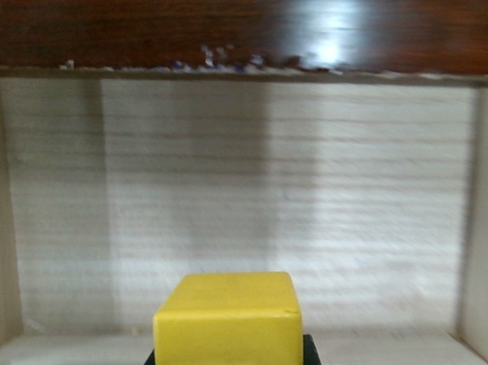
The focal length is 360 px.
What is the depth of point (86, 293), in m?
0.24
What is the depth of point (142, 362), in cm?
21.1
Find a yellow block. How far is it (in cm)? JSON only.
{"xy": [227, 330], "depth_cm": 12.0}
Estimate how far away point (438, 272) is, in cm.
23.2
